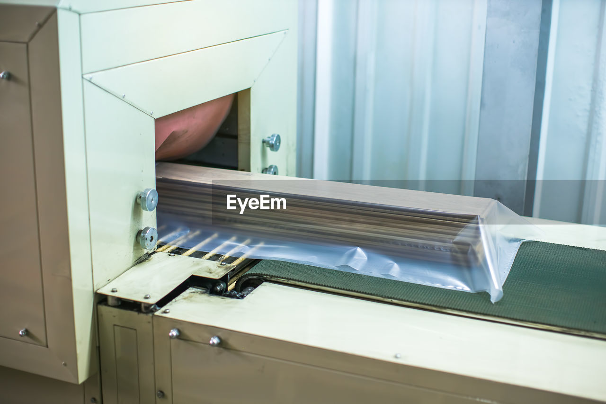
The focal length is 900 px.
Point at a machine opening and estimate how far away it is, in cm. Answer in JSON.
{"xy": [208, 133], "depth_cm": 184.6}
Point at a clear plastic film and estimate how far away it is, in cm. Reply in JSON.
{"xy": [351, 231], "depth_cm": 157.4}
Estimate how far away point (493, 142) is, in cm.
235.3
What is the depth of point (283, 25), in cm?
197.0
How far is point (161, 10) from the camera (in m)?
1.512
